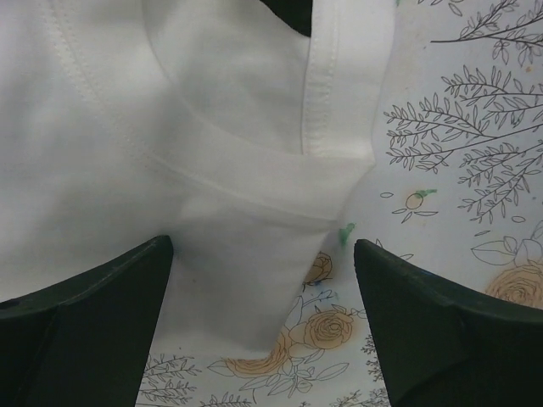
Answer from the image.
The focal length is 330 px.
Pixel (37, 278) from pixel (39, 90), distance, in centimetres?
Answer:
7.9 cm
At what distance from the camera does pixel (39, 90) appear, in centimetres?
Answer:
11.6 cm
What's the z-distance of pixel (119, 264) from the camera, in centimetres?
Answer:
10.8 cm
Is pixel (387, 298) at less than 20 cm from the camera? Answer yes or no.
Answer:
yes
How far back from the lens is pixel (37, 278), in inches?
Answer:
5.6 in
